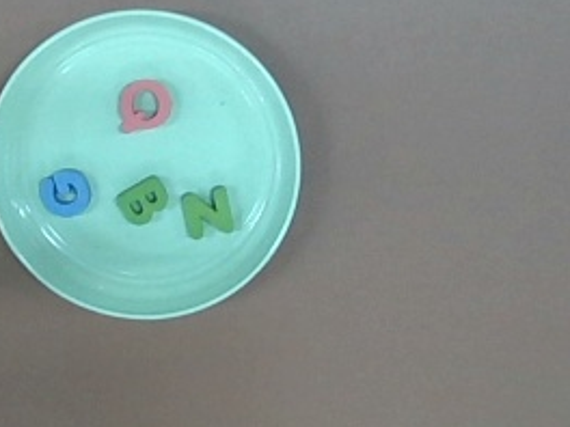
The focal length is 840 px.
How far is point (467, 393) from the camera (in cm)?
58.1
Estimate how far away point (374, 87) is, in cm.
53.2
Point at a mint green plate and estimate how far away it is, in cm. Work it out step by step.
Location: (227, 134)
Edge pixels: (142, 11), (142, 318)
Size in pixels = 318 − 11 = 307 px
Real size ≈ 19.7 cm
Depth = focal length × real size ÷ size in pixels = 840 × 19.7 ÷ 307 = 53.9 cm
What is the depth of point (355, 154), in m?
0.54
